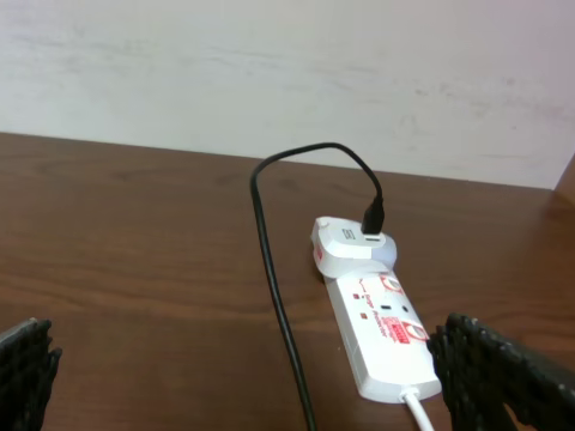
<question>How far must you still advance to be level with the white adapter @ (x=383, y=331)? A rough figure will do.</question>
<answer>approximately 17 cm</answer>
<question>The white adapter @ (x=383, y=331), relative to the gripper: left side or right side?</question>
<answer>right</answer>
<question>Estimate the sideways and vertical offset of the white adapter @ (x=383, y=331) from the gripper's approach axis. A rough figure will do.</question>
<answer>12 cm to the right; 14 cm down</answer>
